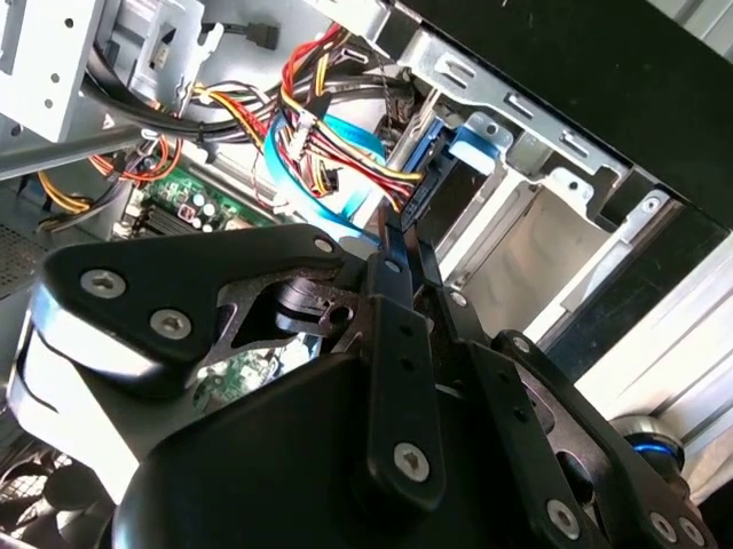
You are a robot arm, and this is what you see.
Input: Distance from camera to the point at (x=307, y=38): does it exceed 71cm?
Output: No.
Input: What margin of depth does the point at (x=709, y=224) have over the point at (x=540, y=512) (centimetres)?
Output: 7.9cm.
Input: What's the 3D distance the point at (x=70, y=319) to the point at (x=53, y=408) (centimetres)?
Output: 2.1cm.
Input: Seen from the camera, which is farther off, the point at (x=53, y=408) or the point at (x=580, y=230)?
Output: The point at (x=580, y=230).
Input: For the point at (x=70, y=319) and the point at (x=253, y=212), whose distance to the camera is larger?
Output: The point at (x=253, y=212).
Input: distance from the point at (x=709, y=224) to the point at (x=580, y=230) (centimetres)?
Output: 6.5cm.
